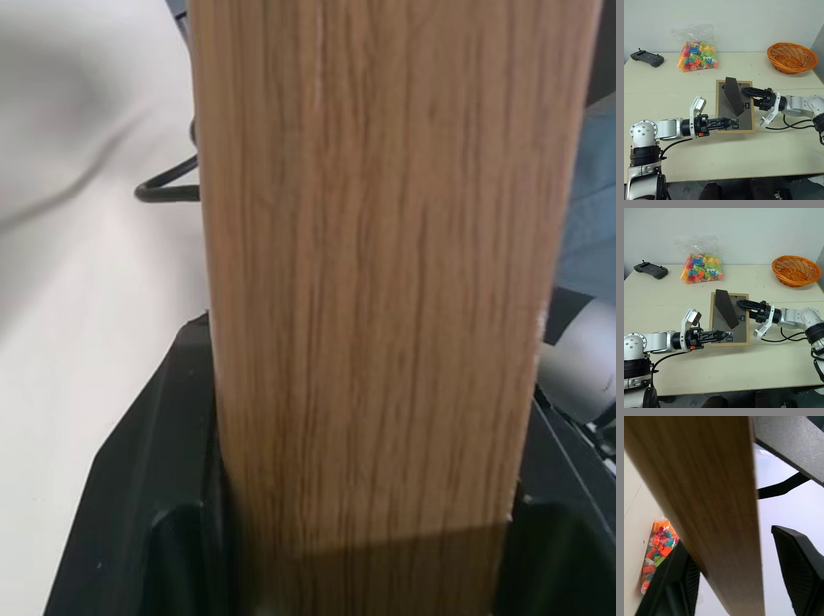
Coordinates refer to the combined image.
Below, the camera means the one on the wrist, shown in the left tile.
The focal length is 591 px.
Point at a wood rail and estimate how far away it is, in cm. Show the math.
Position in the image: (385, 255)
Opposite edges: (207, 269), (554, 269)
Apparent size = 554 − 207 = 347 px
Real size ≈ 3.4 cm
Distance = focal length × real size / apparent size = 591 × 3.4 / 347 = 5.8 cm
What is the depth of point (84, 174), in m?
0.376
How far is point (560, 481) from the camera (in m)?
0.062
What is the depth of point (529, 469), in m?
0.064
